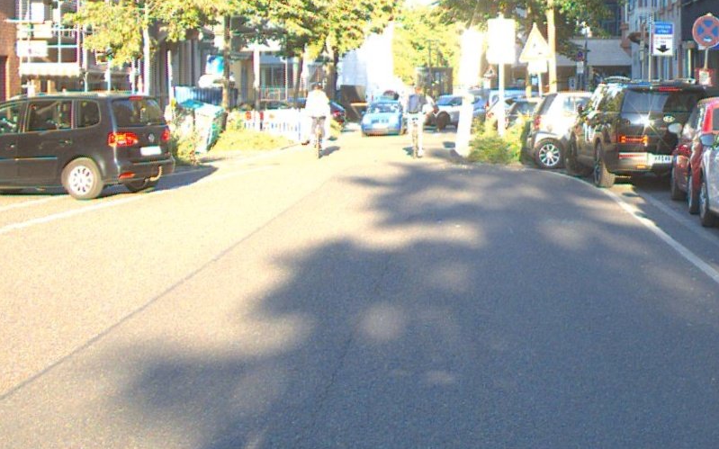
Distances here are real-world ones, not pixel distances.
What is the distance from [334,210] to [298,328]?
10.2 meters

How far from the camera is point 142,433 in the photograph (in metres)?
7.11

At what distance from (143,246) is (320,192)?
809 centimetres

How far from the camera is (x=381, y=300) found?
11.3 meters

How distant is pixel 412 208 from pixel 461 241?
4.47 metres

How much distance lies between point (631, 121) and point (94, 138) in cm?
853

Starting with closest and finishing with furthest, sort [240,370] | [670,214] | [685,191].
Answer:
[240,370]
[670,214]
[685,191]

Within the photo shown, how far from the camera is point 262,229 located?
685 inches

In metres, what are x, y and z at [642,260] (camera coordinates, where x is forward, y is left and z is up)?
(13.86, -2.72, -0.34)

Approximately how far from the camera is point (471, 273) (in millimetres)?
13102

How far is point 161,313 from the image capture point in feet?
35.9

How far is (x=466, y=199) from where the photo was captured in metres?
21.7

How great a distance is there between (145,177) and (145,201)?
1.79ft

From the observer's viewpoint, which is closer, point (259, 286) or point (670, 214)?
point (259, 286)

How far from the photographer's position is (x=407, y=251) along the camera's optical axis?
48.5ft

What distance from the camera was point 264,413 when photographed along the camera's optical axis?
7445 millimetres

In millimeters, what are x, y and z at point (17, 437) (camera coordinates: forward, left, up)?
(6997, 1566, -928)

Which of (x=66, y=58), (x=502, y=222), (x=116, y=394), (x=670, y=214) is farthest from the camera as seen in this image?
(x=66, y=58)

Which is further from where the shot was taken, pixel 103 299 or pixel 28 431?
pixel 103 299

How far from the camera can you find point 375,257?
46.9 ft

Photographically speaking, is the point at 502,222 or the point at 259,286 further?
the point at 502,222

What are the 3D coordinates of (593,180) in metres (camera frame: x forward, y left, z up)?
(26.08, -4.23, 0.74)

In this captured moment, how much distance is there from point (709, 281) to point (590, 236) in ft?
13.3
